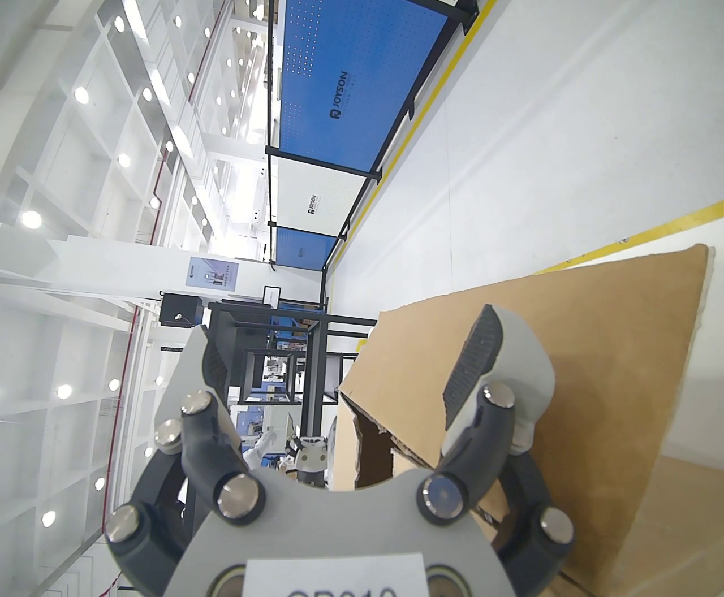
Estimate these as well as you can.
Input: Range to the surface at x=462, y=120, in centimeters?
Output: 148 cm
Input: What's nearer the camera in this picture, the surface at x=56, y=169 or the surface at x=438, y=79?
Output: the surface at x=438, y=79
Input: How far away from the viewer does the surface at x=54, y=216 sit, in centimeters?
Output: 329 cm
